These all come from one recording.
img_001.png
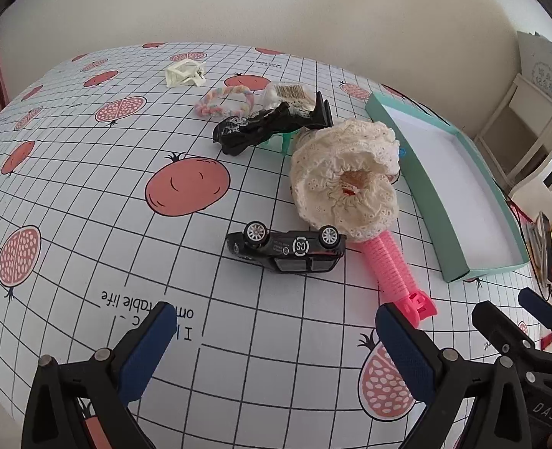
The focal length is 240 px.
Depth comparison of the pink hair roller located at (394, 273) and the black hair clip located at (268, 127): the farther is the black hair clip.
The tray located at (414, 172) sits 22.6 centimeters from the camera.
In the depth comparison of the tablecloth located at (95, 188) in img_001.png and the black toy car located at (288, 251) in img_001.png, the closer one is the black toy car.
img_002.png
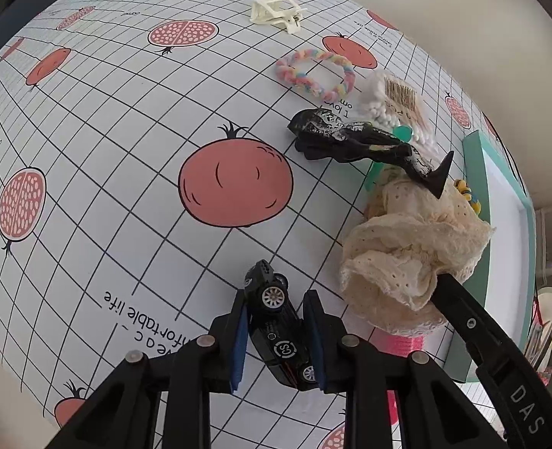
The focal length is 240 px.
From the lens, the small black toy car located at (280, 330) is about 10.0 centimeters away.
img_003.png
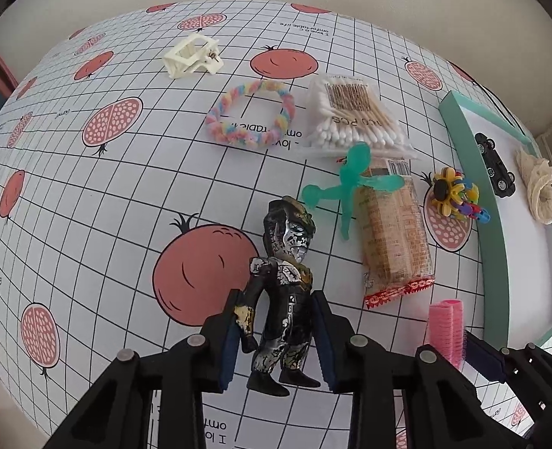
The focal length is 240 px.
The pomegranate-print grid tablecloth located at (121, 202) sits 14.8 centimeters from the camera.
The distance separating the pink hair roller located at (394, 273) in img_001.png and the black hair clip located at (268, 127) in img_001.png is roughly 14.3 centimeters.
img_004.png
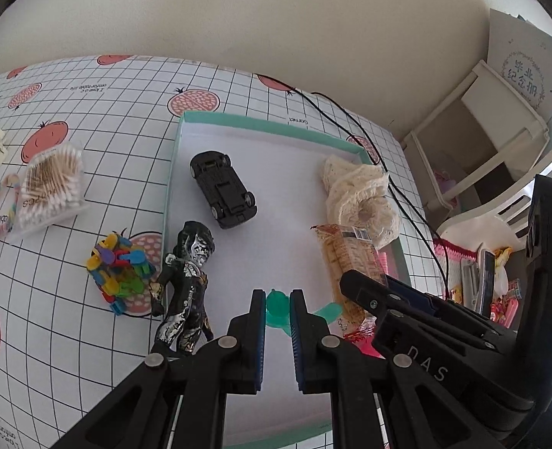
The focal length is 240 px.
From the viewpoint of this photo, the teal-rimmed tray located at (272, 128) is 24.7 centimeters away.
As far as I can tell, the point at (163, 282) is 12.5 centimeters from the camera.
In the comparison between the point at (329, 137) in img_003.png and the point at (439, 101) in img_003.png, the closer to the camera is the point at (329, 137) in img_003.png.
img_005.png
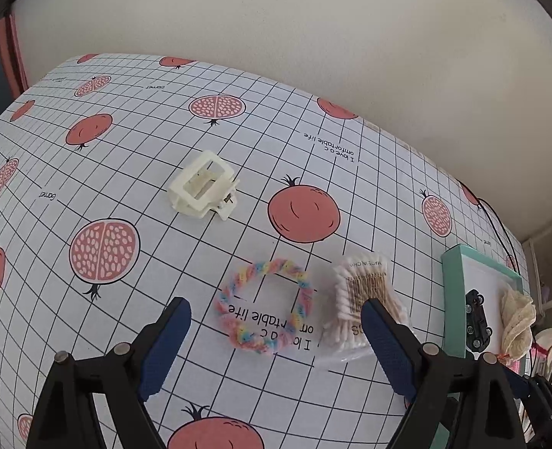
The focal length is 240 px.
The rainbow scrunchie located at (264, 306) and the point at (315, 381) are 7.1 centimeters apart.
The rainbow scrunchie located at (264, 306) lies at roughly 16.7 centimeters from the camera.
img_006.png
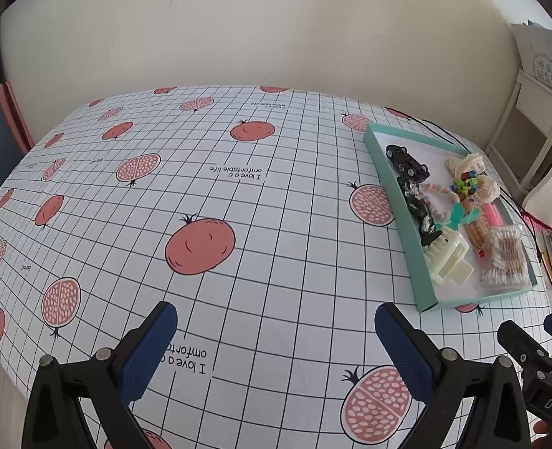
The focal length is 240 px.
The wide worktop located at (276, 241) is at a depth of 22.5 centimeters.
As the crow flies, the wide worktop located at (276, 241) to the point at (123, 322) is 16.4 centimeters.
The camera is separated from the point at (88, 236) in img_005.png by 15.8 centimeters.
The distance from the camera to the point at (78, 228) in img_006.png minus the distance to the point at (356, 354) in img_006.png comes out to 6.4 centimeters.
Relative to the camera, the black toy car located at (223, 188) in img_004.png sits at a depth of 18.2 centimeters.
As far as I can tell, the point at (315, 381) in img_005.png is 14.6 centimeters from the camera.
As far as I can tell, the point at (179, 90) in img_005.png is 27.4 centimeters from the camera.
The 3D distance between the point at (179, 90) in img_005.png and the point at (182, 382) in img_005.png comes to 33.9 centimeters.
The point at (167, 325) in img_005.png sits 8.4 centimeters from the camera.
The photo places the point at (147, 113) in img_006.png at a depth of 41.2 centimeters.
